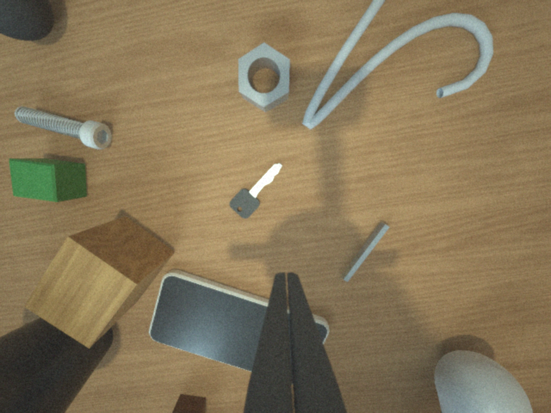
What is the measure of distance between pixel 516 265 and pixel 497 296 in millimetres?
29

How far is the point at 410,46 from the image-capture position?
0.482 feet

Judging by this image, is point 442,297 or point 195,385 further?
point 195,385

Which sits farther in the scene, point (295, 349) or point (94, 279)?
point (94, 279)

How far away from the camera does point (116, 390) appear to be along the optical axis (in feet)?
0.713

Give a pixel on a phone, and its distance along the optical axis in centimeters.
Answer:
(212, 319), 18.7 centimeters

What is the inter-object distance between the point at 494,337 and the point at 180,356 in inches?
11.07

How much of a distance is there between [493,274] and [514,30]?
17.5cm

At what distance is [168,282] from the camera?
181 mm

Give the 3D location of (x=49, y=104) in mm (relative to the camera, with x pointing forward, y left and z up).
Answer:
(163, 168, 76)

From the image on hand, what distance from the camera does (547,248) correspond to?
172 millimetres

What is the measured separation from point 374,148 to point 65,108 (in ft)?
0.756

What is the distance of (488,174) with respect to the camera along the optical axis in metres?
0.162

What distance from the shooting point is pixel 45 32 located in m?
0.142

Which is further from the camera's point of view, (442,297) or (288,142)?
(442,297)

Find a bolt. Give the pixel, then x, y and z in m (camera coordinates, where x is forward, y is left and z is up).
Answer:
[66, 126], at (0.152, 0.145, 0.055)

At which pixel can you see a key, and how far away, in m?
(250, 197), 0.169 m

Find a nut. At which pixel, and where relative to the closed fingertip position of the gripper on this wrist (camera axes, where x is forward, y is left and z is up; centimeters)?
[256, 64], offset (3.8, 1.7, 12.5)

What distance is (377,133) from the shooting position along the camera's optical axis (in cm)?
15.9

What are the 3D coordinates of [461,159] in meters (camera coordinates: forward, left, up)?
(0.161, -0.136, 0.034)

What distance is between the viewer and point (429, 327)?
0.190 metres

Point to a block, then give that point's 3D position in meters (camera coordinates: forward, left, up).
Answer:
(98,278), at (0.136, 0.110, -0.045)
